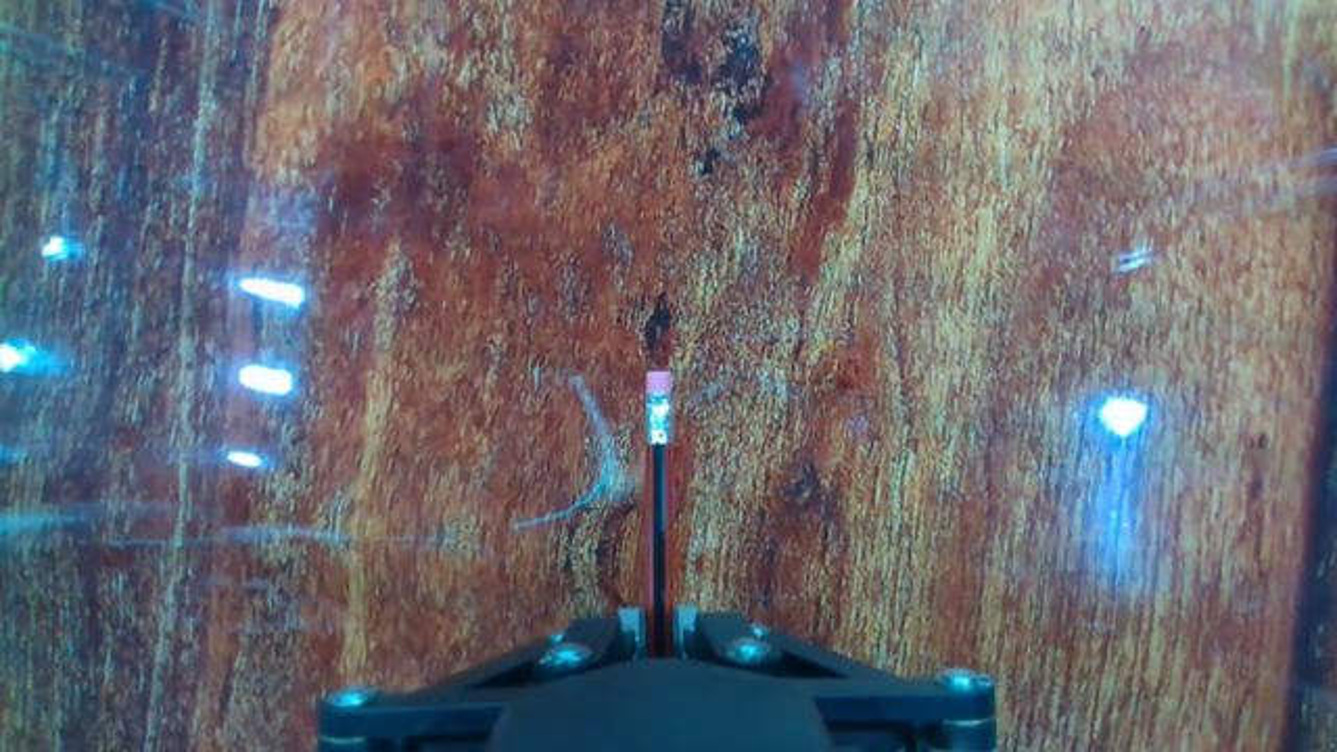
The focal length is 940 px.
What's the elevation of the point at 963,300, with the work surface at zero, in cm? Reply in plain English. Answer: It's 0.0 centimetres up.
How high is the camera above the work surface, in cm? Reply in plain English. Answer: It's 30.6 centimetres up.
